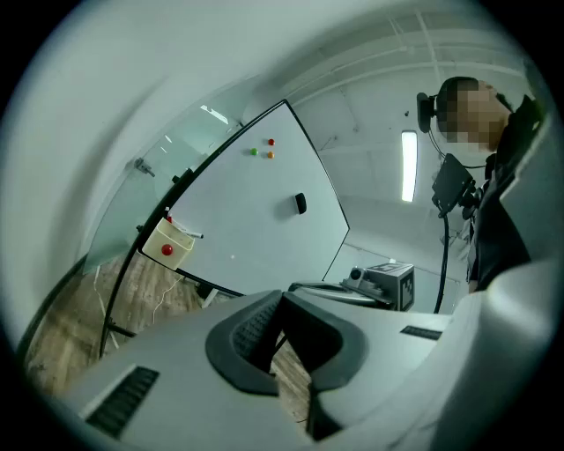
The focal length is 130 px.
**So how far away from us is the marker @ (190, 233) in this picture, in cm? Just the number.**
39.9

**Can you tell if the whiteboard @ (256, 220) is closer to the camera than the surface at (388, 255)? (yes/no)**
yes

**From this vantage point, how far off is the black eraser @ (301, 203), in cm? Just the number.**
67.3

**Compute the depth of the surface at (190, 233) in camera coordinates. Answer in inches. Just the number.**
15.7

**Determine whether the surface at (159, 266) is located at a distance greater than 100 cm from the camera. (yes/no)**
yes

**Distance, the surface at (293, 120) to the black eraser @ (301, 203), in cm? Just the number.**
43.9

